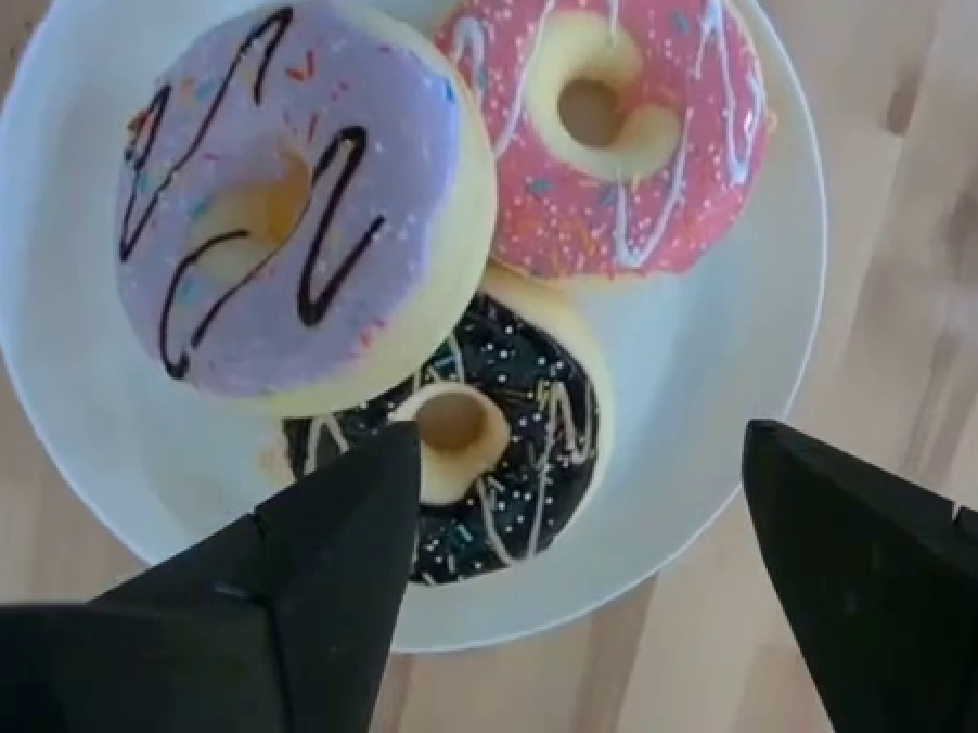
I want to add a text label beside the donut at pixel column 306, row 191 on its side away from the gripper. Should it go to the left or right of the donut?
left
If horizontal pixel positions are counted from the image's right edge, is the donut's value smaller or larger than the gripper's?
larger
